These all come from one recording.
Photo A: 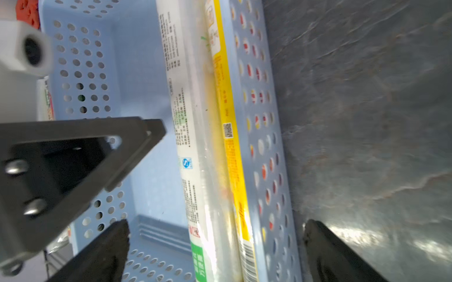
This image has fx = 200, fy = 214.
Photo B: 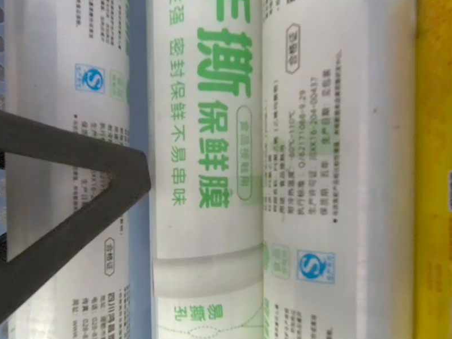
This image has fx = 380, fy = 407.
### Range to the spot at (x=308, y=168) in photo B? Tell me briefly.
Its depth is about 4.6 inches.

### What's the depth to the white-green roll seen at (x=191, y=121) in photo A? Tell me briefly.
It's about 6.2 inches away.

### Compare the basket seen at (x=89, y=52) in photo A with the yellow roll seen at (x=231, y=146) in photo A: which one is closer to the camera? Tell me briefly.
The yellow roll sits closer.

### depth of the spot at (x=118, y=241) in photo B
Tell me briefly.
Depth: 5.4 inches.

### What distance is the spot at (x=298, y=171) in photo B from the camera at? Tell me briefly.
I'd say 4.7 inches.

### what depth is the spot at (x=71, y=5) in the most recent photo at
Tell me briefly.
5.1 inches, roughly.

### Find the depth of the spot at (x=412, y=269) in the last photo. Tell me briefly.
The depth is 4.7 inches.

